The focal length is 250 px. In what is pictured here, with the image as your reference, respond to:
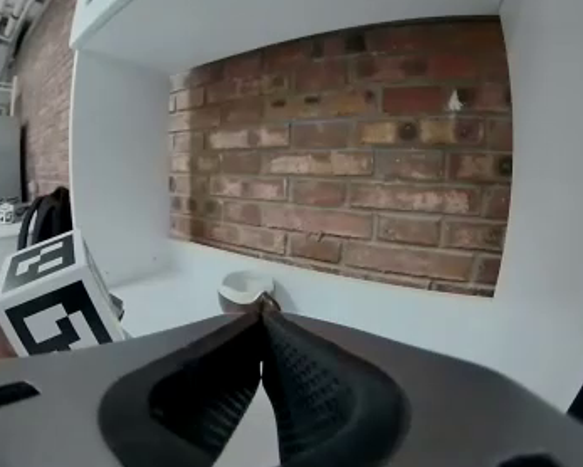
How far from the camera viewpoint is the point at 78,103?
13.97 inches

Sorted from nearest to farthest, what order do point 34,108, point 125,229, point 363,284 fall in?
point 363,284, point 125,229, point 34,108

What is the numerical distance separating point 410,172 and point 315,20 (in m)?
0.31

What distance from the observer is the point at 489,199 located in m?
0.40

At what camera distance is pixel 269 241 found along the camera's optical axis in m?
0.60

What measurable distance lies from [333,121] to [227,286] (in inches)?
14.81

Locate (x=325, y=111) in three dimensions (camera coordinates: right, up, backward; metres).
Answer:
(0.072, 0.242, -0.472)

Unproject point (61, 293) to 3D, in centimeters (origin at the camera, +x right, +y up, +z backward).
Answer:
(-13.5, -4.2, -11.8)

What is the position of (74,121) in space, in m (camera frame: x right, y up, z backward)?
(-0.426, 0.206, -0.360)

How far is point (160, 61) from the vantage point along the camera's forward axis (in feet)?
1.45

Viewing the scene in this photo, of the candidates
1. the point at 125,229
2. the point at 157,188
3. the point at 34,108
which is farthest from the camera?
the point at 34,108

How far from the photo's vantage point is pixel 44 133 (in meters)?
1.24

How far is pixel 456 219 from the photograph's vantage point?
42.7 cm

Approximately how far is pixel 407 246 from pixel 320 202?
0.19m

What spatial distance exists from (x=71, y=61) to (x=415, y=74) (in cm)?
172.9

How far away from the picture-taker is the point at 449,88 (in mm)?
372

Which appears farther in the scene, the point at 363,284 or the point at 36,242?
the point at 36,242

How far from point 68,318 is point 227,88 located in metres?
0.60

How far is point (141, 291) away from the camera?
0.51 m

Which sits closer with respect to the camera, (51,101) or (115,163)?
(115,163)

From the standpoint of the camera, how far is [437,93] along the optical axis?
382mm

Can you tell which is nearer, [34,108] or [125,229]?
[125,229]

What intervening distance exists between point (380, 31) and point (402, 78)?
0.11 meters
